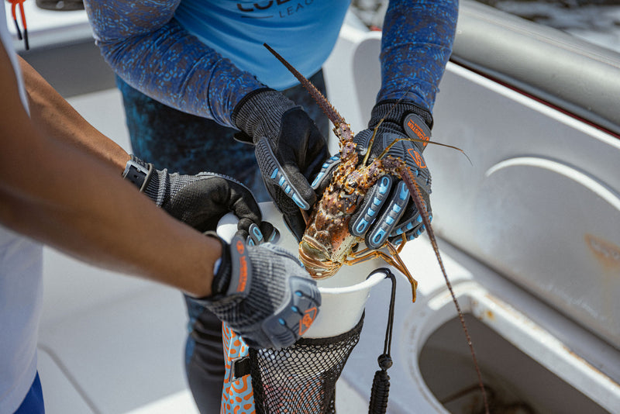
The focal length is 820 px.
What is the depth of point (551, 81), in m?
1.53
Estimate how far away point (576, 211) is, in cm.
155.0
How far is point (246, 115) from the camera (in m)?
1.24
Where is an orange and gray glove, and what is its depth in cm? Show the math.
Location: (263, 294)
Edges: (207, 233), (303, 332)
Span in the image = √((303 − 207)² + (332 − 233)²) = 138 px
Real span ≈ 16.3 cm
Distance = focal length × real span / span in the image = 820 × 16.3 / 138 = 96.9 cm
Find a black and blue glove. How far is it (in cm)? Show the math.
Location: (283, 150)
Edges: (261, 90), (304, 229)
Span in the image = √((304 − 261)² + (229 − 90)²) = 145 px
Real span ≈ 21.5 cm
Distance = focal length × real span / span in the image = 820 × 21.5 / 145 = 121.6 cm
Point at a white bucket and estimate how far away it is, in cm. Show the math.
Location: (332, 289)
Edges: (231, 213), (363, 312)
Span in the image = √((363 − 231)² + (312 − 213)²) = 165 px
Real span ≈ 22.4 cm
Distance = focal length × real span / span in the image = 820 × 22.4 / 165 = 111.3 cm
